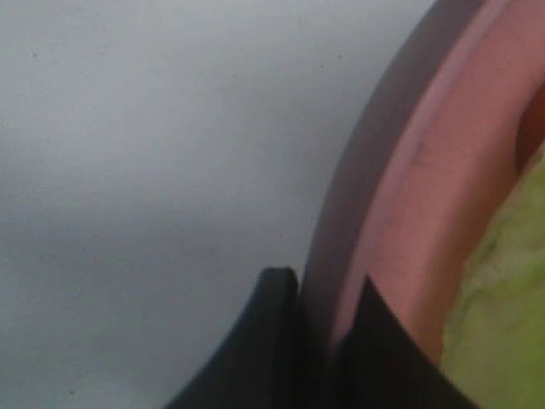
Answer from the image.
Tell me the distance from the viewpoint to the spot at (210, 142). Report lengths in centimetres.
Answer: About 26.9 cm
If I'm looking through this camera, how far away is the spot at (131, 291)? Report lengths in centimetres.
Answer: About 27.6 cm
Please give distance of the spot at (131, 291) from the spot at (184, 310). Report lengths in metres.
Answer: About 0.026 m
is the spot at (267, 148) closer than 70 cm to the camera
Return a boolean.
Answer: True
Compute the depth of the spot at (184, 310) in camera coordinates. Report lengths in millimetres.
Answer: About 289 mm
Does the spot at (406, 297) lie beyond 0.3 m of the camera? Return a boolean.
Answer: False
